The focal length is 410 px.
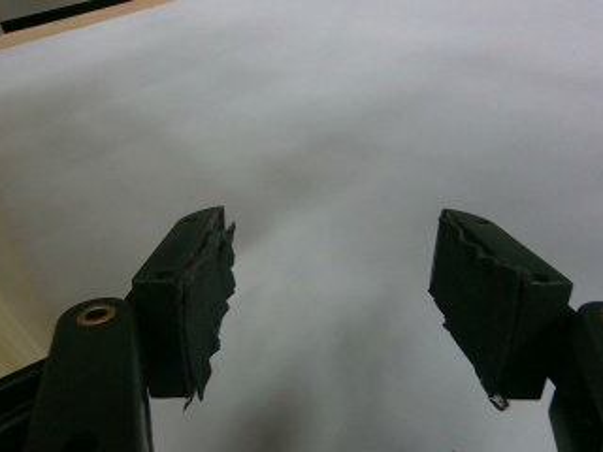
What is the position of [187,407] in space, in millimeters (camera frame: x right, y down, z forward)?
(-43, 69, 154)

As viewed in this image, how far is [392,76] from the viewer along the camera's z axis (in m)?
0.330

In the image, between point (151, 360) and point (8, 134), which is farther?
point (8, 134)

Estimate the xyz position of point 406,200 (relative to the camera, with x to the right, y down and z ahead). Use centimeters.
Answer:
(5.9, -1.4, 23.2)

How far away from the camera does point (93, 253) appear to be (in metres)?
0.206

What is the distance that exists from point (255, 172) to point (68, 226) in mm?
108

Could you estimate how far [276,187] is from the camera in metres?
0.240

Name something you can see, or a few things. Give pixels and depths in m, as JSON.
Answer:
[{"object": "white board", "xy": [366, 123], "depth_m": 0.284}]

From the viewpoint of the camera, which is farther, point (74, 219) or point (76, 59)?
point (76, 59)

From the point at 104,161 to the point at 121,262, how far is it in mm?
89

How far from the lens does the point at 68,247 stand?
0.209 metres

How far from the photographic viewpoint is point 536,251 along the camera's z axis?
0.207 m

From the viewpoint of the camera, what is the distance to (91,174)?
24.8cm

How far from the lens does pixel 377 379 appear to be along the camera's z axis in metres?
0.163

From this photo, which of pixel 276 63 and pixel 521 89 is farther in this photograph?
pixel 276 63

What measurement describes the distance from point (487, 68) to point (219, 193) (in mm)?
250

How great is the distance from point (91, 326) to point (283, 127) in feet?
0.767

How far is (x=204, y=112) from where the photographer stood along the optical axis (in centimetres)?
29.5
